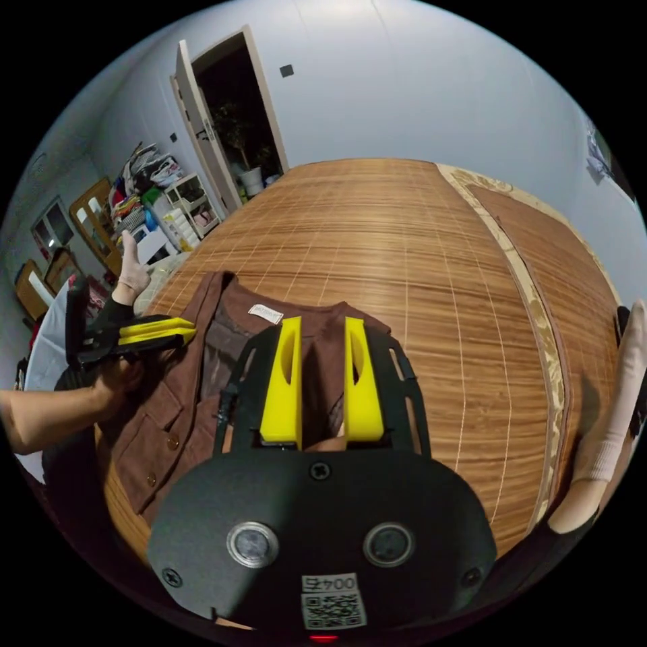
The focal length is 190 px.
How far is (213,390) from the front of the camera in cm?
23.1

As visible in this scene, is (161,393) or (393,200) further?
(393,200)

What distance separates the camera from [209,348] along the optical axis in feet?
0.891

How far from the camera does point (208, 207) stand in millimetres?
2006

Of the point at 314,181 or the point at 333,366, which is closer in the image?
the point at 333,366

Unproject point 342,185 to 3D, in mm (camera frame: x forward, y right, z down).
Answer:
(602, 64, -548)

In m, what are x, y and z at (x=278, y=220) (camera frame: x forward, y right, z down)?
(0.493, -0.142, -0.317)

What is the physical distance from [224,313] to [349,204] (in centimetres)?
45.6

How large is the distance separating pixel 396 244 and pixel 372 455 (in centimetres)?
38.0

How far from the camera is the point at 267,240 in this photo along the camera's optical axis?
1.417 feet

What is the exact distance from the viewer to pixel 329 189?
59.2cm

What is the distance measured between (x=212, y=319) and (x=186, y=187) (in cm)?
275.8

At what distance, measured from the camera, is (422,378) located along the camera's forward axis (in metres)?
0.202

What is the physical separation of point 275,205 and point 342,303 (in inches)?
21.67

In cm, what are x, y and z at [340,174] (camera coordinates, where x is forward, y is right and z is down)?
(71.4, 6.6, -72.7)

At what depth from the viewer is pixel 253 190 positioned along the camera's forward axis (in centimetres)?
265.8

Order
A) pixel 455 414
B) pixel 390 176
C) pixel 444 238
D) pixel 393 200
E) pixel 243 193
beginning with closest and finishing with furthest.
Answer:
pixel 455 414 < pixel 444 238 < pixel 393 200 < pixel 390 176 < pixel 243 193

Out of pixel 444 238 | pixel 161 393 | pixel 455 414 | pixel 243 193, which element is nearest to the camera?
pixel 455 414

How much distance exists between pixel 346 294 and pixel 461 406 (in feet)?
0.735

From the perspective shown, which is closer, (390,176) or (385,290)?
(385,290)

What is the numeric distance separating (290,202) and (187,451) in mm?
730

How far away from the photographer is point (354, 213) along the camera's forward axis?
1.445ft

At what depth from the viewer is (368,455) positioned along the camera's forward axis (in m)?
0.049
